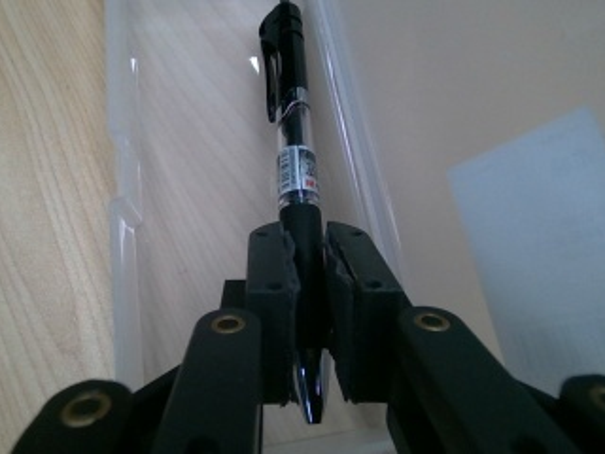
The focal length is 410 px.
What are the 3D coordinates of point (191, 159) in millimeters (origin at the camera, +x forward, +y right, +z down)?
(139, -38, -23)

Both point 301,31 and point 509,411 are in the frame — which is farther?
point 301,31

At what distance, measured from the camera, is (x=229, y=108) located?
0.482 ft

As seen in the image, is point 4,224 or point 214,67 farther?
point 214,67

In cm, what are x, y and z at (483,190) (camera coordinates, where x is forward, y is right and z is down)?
(15.0, 6.3, -1.3)

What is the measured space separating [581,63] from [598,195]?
2.33 inches

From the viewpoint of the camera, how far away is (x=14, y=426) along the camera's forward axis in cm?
10.7

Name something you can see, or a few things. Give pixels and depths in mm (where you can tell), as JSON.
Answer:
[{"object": "clear plastic pouch", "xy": [535, 190]}, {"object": "black pen", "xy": [293, 142], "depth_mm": 111}]

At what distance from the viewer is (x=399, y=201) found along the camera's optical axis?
14.4 cm

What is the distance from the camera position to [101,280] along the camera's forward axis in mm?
122

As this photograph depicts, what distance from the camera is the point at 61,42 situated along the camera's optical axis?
0.483ft

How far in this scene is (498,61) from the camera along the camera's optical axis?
17.0 cm

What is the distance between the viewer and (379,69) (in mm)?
161

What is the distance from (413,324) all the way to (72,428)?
5.2 cm

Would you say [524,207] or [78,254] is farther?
[524,207]

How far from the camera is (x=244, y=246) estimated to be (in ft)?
0.432

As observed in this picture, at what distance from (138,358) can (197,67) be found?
104mm

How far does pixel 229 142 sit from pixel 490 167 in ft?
0.308
